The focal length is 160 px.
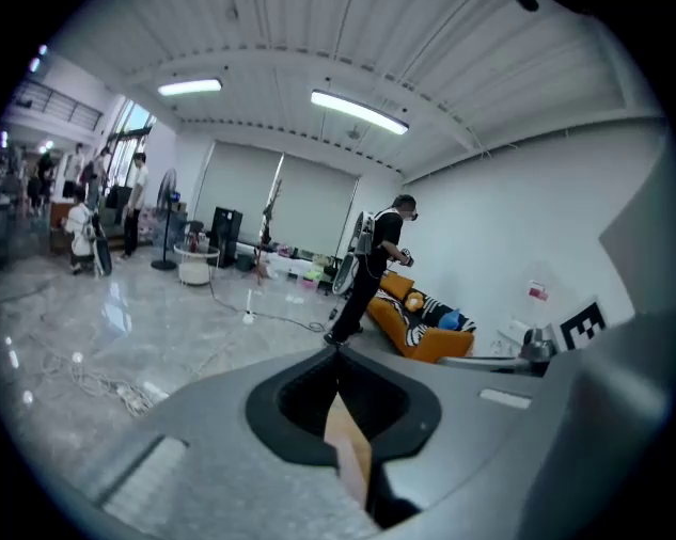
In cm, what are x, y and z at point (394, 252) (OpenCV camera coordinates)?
(50.5, -15.7, 139.0)

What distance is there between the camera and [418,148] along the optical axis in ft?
7.33

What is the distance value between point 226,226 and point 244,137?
2150 mm

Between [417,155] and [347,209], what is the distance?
1.80m

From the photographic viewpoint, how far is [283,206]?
3244 mm

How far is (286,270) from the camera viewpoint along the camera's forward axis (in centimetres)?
322.8

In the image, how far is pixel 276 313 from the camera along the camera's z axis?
1795 mm

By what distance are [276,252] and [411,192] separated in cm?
321.6

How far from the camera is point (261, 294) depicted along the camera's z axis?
213.2 cm

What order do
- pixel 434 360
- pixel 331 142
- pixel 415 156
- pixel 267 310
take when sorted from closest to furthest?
pixel 434 360
pixel 267 310
pixel 415 156
pixel 331 142

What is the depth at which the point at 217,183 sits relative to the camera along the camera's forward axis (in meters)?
2.84

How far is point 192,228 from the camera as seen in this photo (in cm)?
267.1

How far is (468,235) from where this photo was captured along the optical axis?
172.2 cm

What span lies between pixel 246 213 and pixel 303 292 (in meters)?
2.22

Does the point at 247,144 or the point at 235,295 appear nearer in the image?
the point at 235,295

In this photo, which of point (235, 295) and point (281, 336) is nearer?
point (281, 336)

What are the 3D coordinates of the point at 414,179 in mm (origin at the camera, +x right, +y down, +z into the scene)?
(1656, -1932, 3010)

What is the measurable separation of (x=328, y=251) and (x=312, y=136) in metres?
2.54

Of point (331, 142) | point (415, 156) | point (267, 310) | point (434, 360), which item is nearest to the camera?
point (434, 360)

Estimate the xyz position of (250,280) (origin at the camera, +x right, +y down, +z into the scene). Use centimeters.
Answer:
(-145.5, 17.0, 246.8)

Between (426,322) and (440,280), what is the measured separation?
616 millimetres

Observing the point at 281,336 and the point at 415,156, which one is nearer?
the point at 281,336

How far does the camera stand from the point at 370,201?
11.363ft
